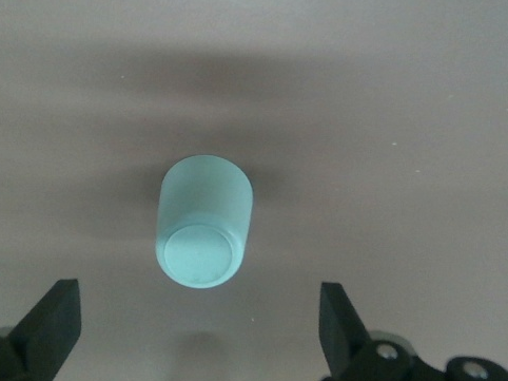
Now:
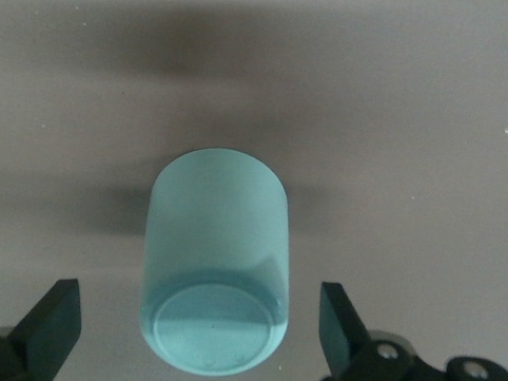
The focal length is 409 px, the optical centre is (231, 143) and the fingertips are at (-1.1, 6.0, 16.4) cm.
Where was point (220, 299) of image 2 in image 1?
[202, 234]
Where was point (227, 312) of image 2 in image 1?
[207, 243]
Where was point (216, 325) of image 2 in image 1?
[200, 252]
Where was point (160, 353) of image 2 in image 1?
[167, 270]
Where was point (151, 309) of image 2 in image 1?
[163, 242]
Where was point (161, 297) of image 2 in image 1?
[169, 233]
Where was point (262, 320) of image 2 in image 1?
[228, 248]
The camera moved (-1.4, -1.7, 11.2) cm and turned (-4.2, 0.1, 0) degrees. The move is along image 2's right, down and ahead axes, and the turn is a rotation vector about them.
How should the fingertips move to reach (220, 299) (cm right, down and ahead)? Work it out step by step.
Match in image 1: (202, 234)
Lens distortion: small
Without the rotation = (202, 234) rotated by (4.2, -0.1, 0) degrees = (202, 203)
Disparity in y = 203 - 299 = -96 px
Pixels from centre = 203 - 143 = 60 px
Depth = (focal length × move down - pixels from centre × move ahead) / disparity = (409 × (-1.7) - 60 × 11.2) / (-96) = (-695.3 - 672) / (-96) = -1367.3 / (-96) = 14.2 cm
Right of the camera = (x - centre x) × depth / focal length = (220 - 231) × 14.2 / 409 = -0.4 cm
Down from the camera = (y - centre y) × depth / focal length = (299 - 143) × 14.2 / 409 = 5.4 cm
From the fingertips = (right, down, depth) - fingertips = (-0.4, 5.4, 14.2) - (-1.1, 6.0, 16.4) = (0.7, -0.6, -2.2) cm
Would closing now pinch that exact spot? yes
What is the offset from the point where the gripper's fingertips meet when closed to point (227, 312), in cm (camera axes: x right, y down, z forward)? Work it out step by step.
Match in image 1: (207, 243)
Lens distortion: small
Without the rotation = (207, 243) rotated by (4.2, -0.1, 0) degrees = (207, 212)
Disparity in y = 212 - 312 = -100 px
Pixels from centre = 212 - 143 = 69 px
Depth = (focal length × move down - pixels from centre × move ahead) / disparity = (409 × (-1.7) - 69 × 11.2) / (-100) = (-695.3 - 772.8) / (-100) = -1468.1 / (-100) = 14.7 cm
Right of the camera = (x - centre x) × depth / focal length = (227 - 231) × 14.7 / 409 = -0.1 cm
Down from the camera = (y - centre y) × depth / focal length = (312 - 143) × 14.7 / 409 = 6.1 cm
From the fingertips = (right, down, depth) - fingertips = (-0.1, 6.1, 14.7) - (-1.1, 6.0, 16.4) = (1.0, 0.1, -1.7) cm
Would closing now pinch that exact spot? yes
